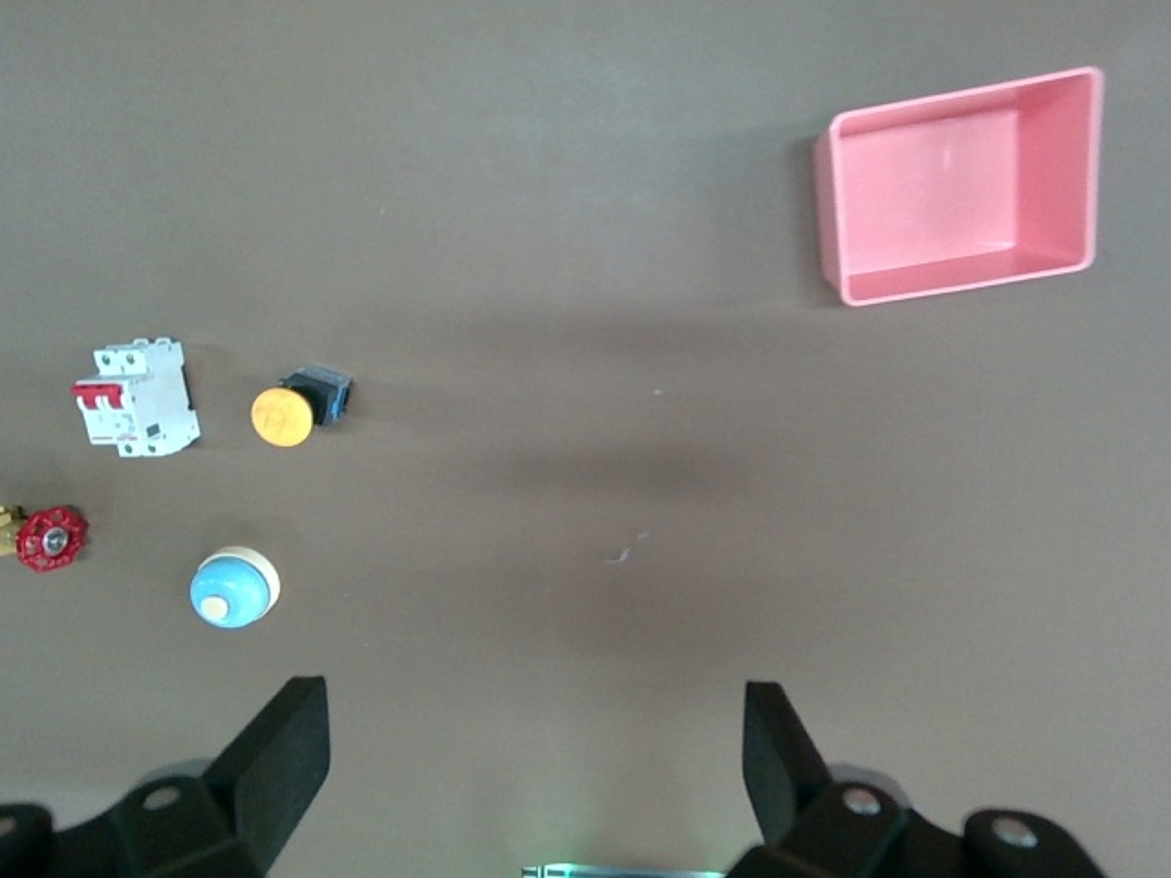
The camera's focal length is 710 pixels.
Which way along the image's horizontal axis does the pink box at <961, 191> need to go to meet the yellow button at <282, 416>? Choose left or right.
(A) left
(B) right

A

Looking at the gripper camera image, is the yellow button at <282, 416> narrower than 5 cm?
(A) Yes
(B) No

A

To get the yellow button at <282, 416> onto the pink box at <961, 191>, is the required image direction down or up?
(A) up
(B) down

A

